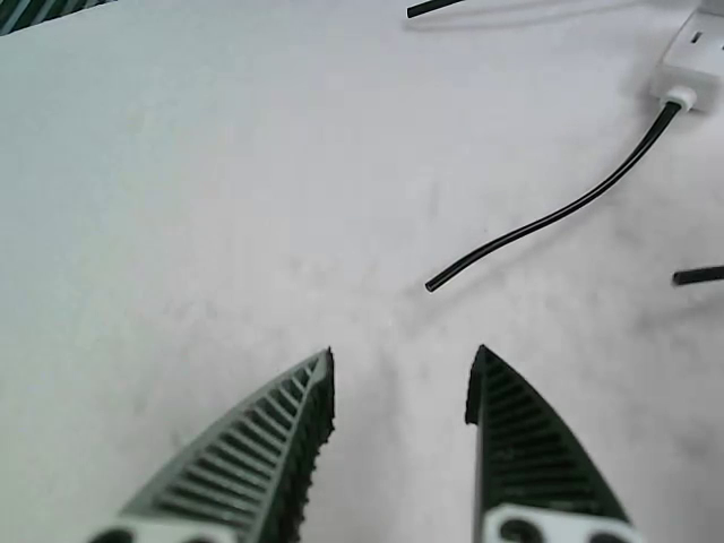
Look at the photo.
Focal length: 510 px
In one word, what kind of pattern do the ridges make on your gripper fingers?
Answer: Stripes
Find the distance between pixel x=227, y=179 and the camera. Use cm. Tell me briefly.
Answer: The distance from the camera to pixel x=227, y=179 is 22.3 cm.
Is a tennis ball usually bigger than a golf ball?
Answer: Yes, a tennis ball is usually noticeably bigger than a golf ball.
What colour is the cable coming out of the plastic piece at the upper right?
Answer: Black
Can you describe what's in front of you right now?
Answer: I'm looking at a pale, mostly bare surface with my two gripper fingers reaching in from the bottom. A cable curves out of a white plastic piece at the upper right and ends in a cut tip near the middle. Two more thin, dark ends poke into view, one at the top and one at the right edge.
